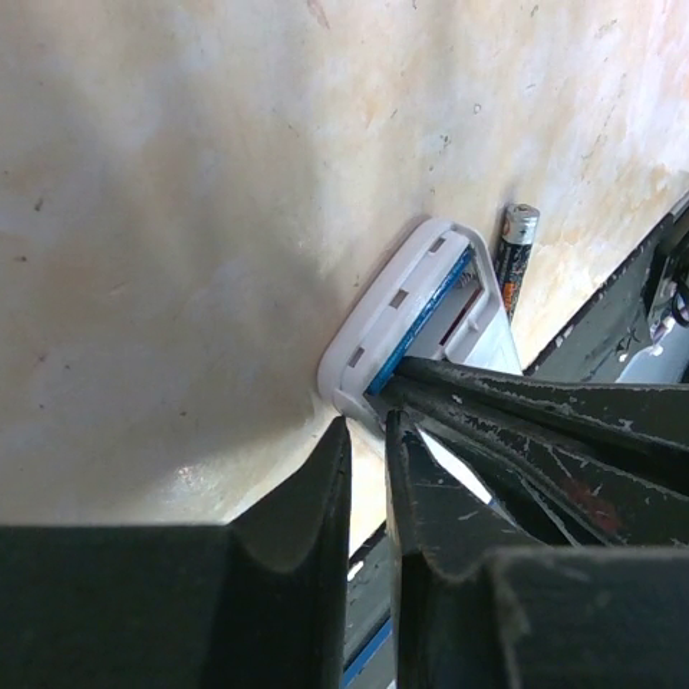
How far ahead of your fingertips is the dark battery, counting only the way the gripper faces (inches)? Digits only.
2.5
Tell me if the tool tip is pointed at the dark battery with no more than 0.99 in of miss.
no
